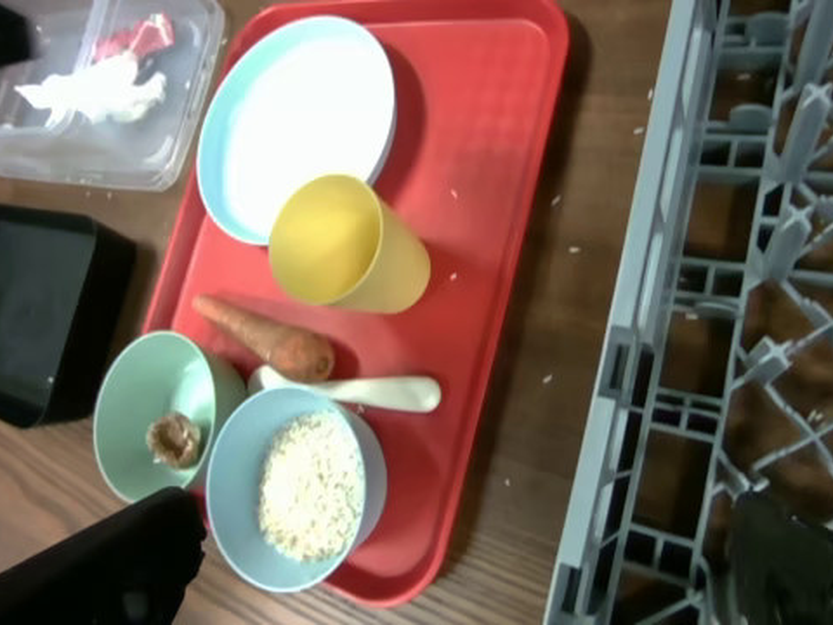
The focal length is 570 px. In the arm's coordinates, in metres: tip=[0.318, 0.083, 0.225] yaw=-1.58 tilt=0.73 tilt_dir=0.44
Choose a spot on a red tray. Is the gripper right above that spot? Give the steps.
Red tray: pixel (476, 51)
Where the gripper would land: (588, 471)
Offset right in the picture ~ -0.082 m
Offset up in the picture ~ 0.277 m
Picture right, in the arm's axes = (cos(yaw), sin(yaw)) = (cos(-1.58), sin(-1.58)) = (-0.009, -1.000)
Picture up, in the arm's axes = (-sin(yaw), cos(yaw)) = (1.000, -0.009)
Move = offset right * picture right + offset up * picture up = -0.082 * (-0.009, -1.000) + 0.277 * (1.000, -0.009) = (0.278, 0.080) m
Goal = tip + move = (0.318, 0.083) + (0.278, 0.080) = (0.596, 0.163) m
Length of the move = sqrt(0.278**2 + 0.080**2) = 0.289 m
Lined up (within 0.02 m)? 0.289 >= 0.02, so no
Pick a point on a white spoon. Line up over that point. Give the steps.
White spoon: pixel (400, 393)
Where the gripper would land: (588, 471)
Offset right in the picture ~ -0.131 m
Offset up in the picture ~ 0.039 m
Picture right, in the arm's axes = (cos(yaw), sin(yaw)) = (cos(-1.58), sin(-1.58)) = (-0.009, -1.000)
Picture up, in the arm's axes = (-sin(yaw), cos(yaw)) = (1.000, -0.009)
Move = offset right * picture right + offset up * picture up = -0.131 * (-0.009, -1.000) + 0.039 * (1.000, -0.009) = (0.040, 0.131) m
Goal = tip + move = (0.318, 0.083) + (0.040, 0.131) = (0.358, 0.214) m
Length of the move = sqrt(0.040**2 + 0.131**2) = 0.137 m
Lined up before moving (within 0.02 m)? 0.137 >= 0.02, so no
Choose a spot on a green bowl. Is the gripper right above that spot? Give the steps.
Green bowl: pixel (163, 379)
Where the gripper would land: (588, 471)
Offset right in the picture ~ -0.339 m
Offset up in the picture ~ 0.053 m
Picture right, in the arm's axes = (cos(yaw), sin(yaw)) = (cos(-1.58), sin(-1.58)) = (-0.009, -1.000)
Picture up, in the arm's axes = (-sin(yaw), cos(yaw)) = (1.000, -0.009)
Move = offset right * picture right + offset up * picture up = -0.339 * (-0.009, -1.000) + 0.053 * (1.000, -0.009) = (0.056, 0.339) m
Goal = tip + move = (0.318, 0.083) + (0.056, 0.339) = (0.374, 0.422) m
Length of the move = sqrt(0.056**2 + 0.339**2) = 0.344 m
Lined up (within 0.02 m)? 0.344 >= 0.02, so no
